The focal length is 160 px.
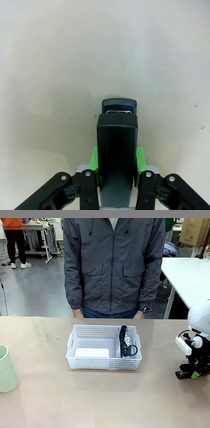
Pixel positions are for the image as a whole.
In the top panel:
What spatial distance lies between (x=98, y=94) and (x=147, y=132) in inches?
2.44

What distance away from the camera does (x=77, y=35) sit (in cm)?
14.6

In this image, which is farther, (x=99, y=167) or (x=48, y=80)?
(x=48, y=80)

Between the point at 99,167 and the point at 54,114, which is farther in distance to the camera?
the point at 54,114

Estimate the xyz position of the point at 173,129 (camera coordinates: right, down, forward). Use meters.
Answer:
(0.070, 0.025, 0.150)

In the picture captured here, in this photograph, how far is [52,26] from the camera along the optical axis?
0.147m

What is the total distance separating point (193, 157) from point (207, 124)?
40 millimetres

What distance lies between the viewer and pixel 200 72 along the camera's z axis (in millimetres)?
137

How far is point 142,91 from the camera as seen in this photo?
0.148m

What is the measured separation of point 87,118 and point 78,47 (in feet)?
0.236

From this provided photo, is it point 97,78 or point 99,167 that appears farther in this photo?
point 97,78

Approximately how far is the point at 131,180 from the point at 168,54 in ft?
0.397

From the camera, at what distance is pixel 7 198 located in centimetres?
19.9

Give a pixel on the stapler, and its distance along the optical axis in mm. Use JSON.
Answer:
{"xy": [116, 131], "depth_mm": 109}

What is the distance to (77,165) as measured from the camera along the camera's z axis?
0.169m

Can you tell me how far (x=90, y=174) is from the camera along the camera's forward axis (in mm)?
111

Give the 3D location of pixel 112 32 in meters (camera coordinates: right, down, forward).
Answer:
(0.007, -0.070, 0.142)

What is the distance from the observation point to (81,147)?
0.164 meters
